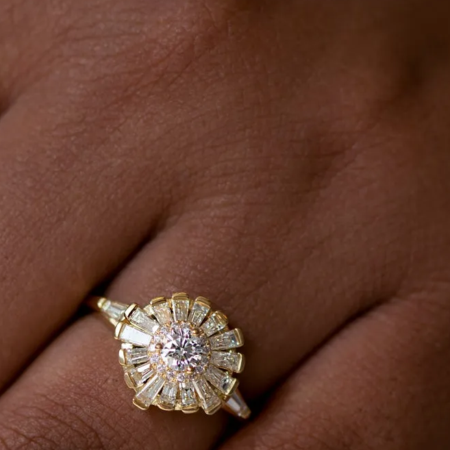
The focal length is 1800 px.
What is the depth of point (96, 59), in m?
0.180
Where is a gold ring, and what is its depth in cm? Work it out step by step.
Location: (178, 354)
Opposite edges: (96, 298), (250, 407)
Apparent size = sqrt((250 - 96)^2 + (407 - 298)^2) = 189 px
Actual size ≈ 1.8 cm
Depth = focal length * actual size / apparent size = 1800 * 1.8 / 189 = 17.1 cm
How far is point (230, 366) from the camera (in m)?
0.173
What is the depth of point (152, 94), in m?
0.178
